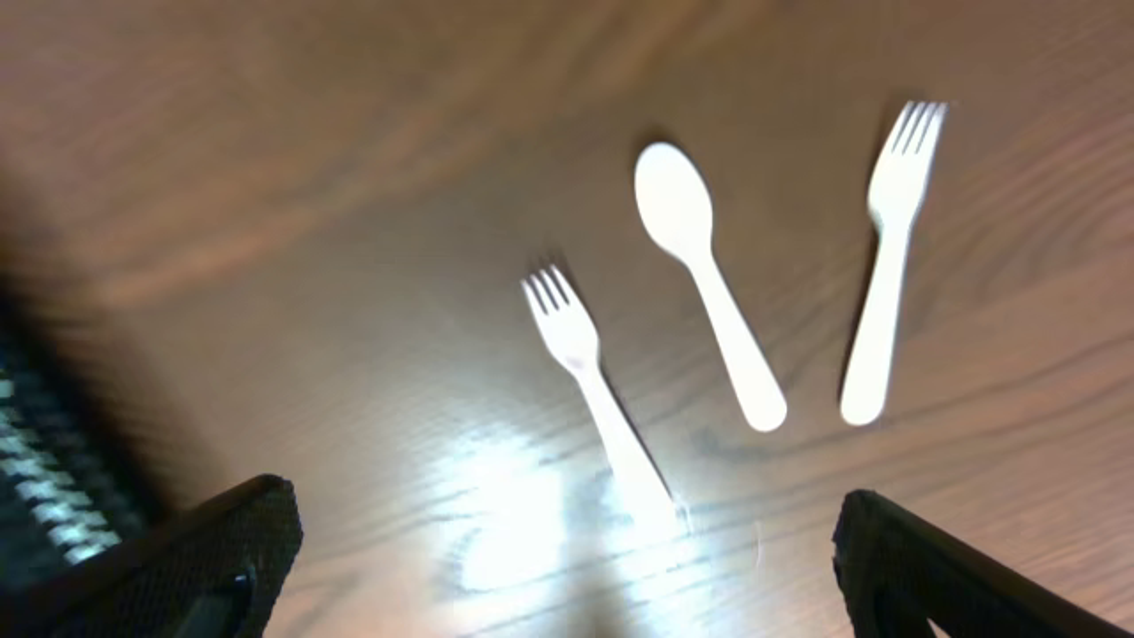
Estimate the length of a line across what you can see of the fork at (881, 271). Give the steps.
Real size: about 16.3 cm
Endpoints: (850, 422), (917, 103)
Size in the image = sqrt((917 - 850)^2 + (422 - 103)^2) = 326 px
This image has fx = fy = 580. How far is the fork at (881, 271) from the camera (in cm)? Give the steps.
Distance from the camera = focal length * real size / size in the image = 580 * 16.3 / 326 = 29.0 cm
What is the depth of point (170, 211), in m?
0.278
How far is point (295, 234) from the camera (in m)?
0.282
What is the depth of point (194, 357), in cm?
29.6
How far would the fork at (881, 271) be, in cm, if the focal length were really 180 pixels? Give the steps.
Distance from the camera = focal length * real size / size in the image = 180 * 16.3 / 326 = 9.0 cm
